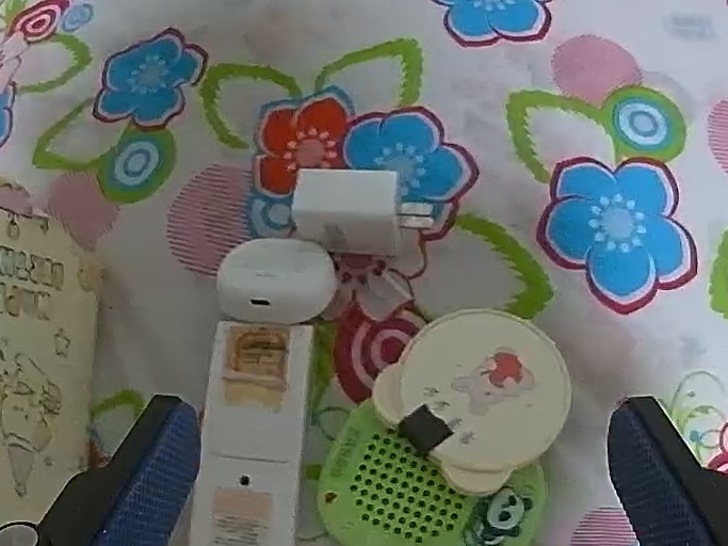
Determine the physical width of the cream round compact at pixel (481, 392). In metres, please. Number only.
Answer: 0.074
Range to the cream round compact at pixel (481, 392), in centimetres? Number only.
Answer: 26.5
